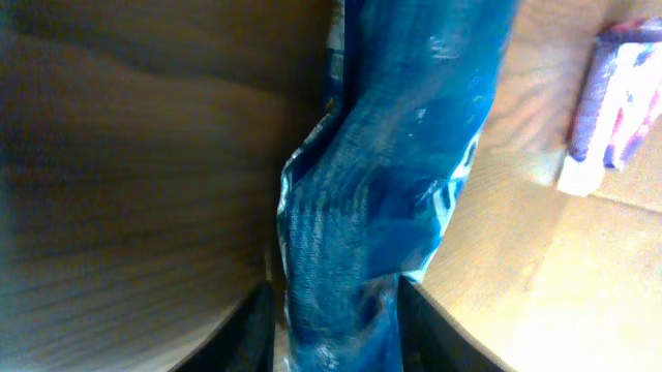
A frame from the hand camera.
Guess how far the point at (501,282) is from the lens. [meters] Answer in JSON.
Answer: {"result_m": 0.370}
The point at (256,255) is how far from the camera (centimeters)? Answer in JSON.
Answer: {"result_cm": 10.1}
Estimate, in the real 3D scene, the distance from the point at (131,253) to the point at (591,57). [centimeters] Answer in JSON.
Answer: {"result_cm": 43.7}
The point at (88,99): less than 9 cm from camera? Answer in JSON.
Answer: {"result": true}
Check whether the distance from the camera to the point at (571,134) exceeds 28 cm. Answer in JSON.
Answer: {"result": true}
